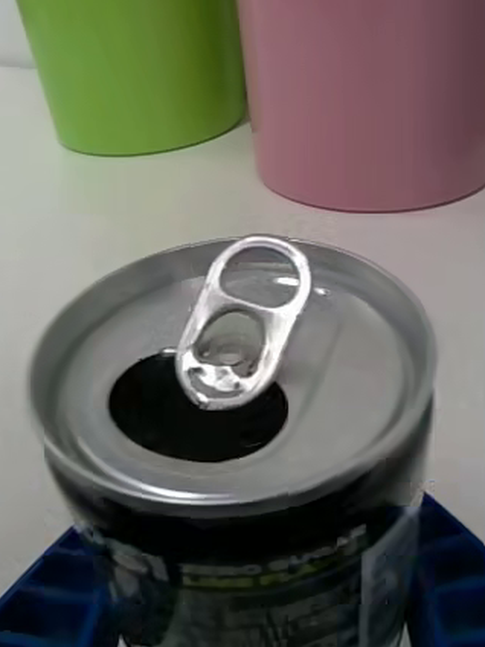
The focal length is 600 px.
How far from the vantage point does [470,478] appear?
18.0 cm

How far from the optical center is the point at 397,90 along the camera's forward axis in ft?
0.923

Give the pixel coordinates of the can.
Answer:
(249, 510)

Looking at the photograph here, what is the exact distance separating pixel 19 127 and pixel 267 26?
0.294m

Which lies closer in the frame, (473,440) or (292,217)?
(473,440)

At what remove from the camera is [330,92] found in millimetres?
290

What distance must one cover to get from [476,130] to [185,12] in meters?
0.198

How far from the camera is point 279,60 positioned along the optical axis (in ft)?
0.979

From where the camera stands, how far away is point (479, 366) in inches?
8.59

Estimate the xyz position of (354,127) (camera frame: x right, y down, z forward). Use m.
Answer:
(0.056, -0.098, 0.296)

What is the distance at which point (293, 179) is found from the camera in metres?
0.332

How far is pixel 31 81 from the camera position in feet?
2.068

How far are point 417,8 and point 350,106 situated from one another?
0.051m

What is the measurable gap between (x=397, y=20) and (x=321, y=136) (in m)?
0.065

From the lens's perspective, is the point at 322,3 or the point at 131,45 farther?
the point at 131,45

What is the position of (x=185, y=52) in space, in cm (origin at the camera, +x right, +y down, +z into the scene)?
(-3.7, -17.7, 39.0)

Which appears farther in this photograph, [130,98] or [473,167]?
[130,98]

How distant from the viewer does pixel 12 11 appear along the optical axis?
0.631 meters
